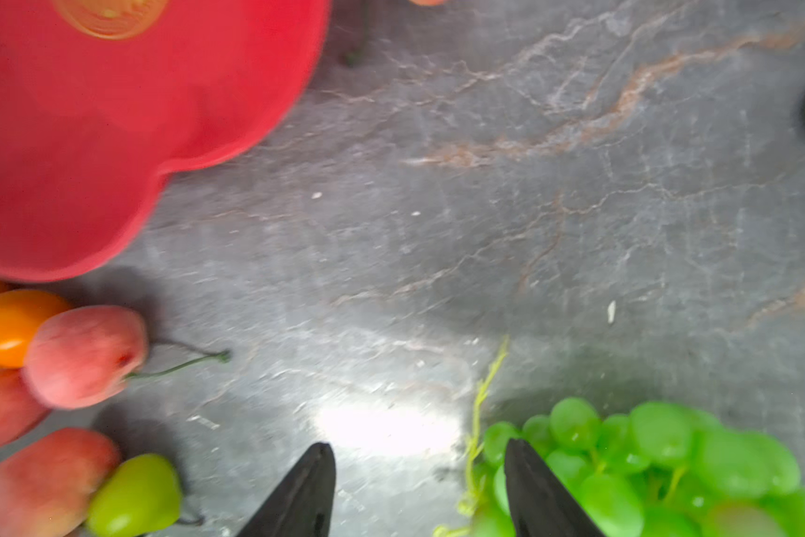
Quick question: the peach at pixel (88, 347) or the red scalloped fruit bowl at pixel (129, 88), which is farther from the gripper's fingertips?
red scalloped fruit bowl

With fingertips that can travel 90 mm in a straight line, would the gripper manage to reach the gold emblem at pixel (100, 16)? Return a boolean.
False

